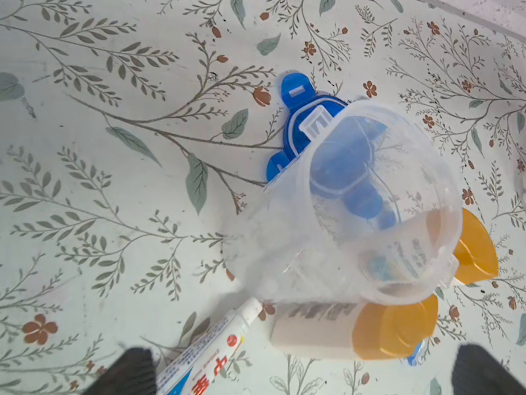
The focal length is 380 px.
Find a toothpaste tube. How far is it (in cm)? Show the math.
Pixel: (183, 381)
Edges: (179, 355), (210, 382)
Span in pixels = √((210 − 179)² + (382 − 355)²) = 41 px
Physical span ≈ 2.3 cm
Distance = focal length × physical span ÷ span in pixels = 380 × 2.3 ÷ 41 = 21.3 cm
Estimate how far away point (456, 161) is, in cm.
38.8
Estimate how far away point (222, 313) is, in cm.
24.6
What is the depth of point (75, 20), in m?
0.266
